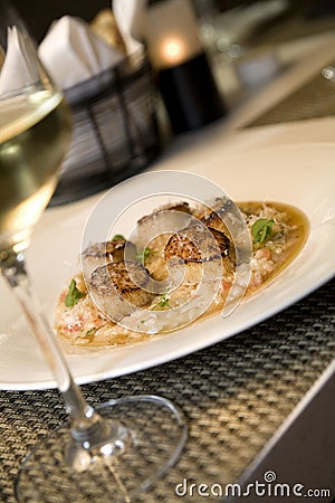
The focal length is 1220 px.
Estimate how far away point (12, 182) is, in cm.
66.7
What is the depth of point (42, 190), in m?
0.685
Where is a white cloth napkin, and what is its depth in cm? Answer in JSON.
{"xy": [75, 53], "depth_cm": 110.2}
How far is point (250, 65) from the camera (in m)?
1.385
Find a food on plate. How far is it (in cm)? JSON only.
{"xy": [173, 271], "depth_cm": 81.3}
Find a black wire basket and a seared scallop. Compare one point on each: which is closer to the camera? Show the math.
Black wire basket: at (109, 130), depth ~ 111.8 cm
Seared scallop: at (199, 254), depth ~ 80.2 cm
Depths: 80.2 < 111.8
Answer: seared scallop
